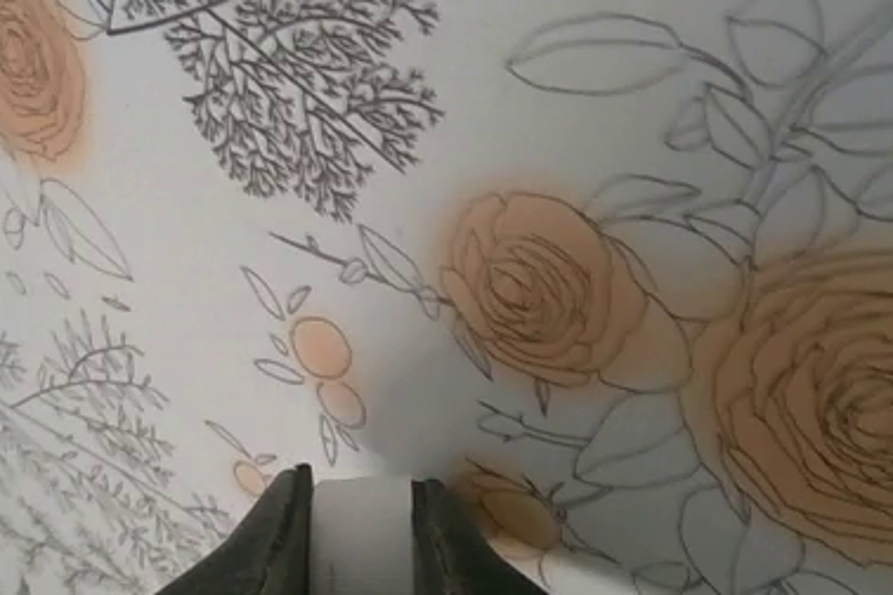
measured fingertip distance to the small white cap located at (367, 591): 23 mm
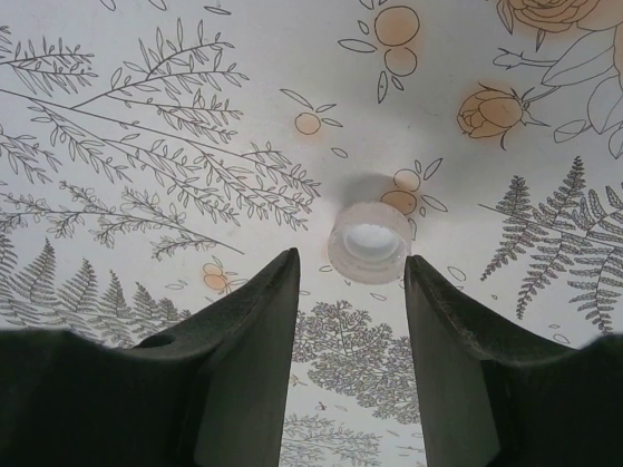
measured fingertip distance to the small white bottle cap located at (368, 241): 21 mm
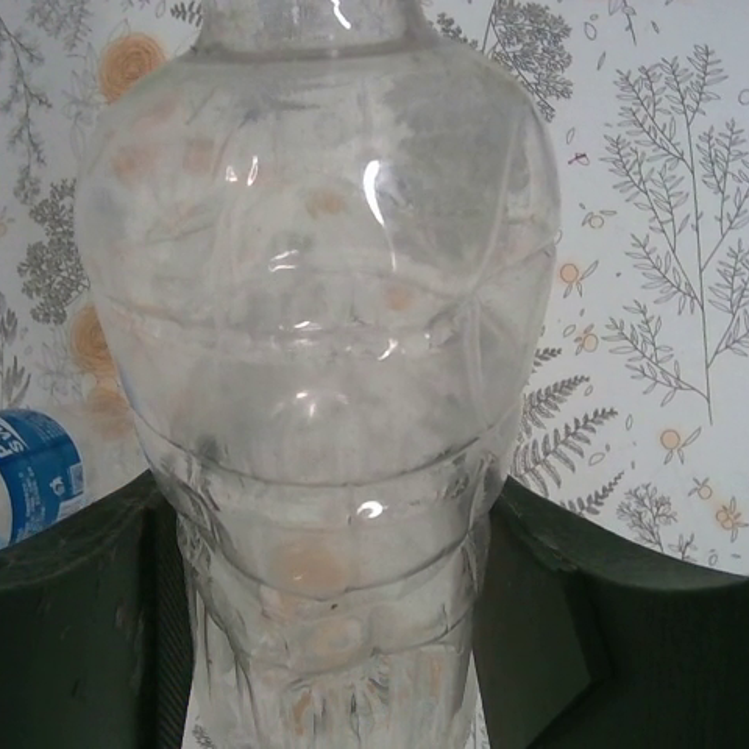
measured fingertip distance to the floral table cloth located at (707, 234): 227 mm
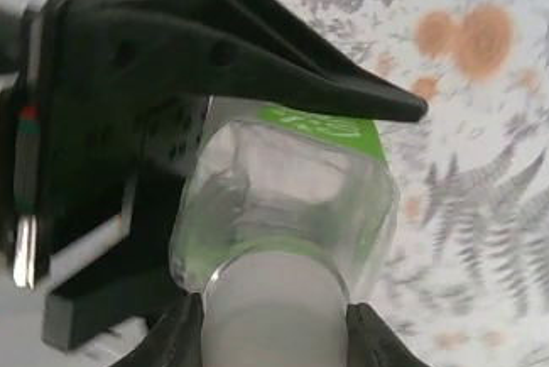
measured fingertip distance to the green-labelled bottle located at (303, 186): 39 mm
